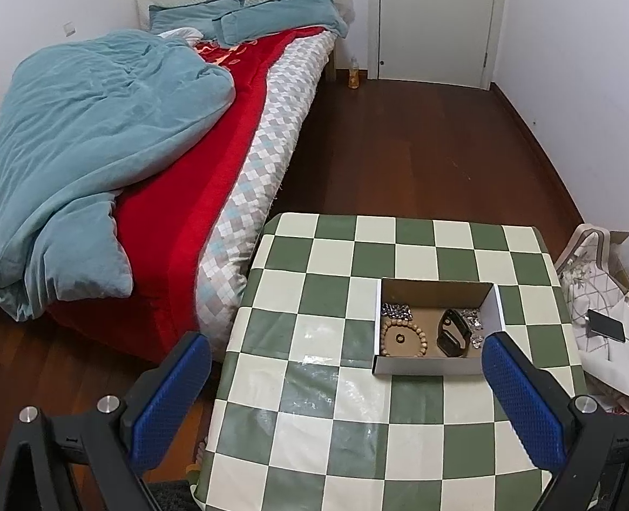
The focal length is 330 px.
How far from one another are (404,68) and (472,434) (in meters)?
2.335

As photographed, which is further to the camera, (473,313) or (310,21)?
(310,21)

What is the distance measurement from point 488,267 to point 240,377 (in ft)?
1.479

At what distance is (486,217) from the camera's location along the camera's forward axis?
120.6 centimetres

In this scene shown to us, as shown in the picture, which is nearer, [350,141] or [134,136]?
[134,136]

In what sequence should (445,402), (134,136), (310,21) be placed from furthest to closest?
(310,21)
(134,136)
(445,402)

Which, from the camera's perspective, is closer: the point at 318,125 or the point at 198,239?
the point at 198,239

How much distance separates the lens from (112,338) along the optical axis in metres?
0.698

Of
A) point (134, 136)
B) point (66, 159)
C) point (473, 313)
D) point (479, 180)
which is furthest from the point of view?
point (479, 180)

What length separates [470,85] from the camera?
201.7cm

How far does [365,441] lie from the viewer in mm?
379

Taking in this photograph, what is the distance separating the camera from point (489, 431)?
1.181ft

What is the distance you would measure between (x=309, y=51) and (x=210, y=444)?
1479 millimetres

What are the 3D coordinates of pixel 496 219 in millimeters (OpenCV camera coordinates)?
(737, -140, 1197)

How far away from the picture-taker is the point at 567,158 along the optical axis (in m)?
1.137

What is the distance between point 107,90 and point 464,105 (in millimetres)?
2002

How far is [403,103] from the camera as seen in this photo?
187.1cm

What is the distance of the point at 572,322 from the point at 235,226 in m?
0.899

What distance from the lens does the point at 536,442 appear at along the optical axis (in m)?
0.064

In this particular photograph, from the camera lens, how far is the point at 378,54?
197.7 centimetres

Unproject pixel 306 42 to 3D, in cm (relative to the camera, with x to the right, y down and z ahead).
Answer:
(-5.8, -102.5, 136.5)

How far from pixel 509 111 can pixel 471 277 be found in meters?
1.822

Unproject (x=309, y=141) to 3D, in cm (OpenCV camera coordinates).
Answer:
(-3.1, -58.1, 162.3)
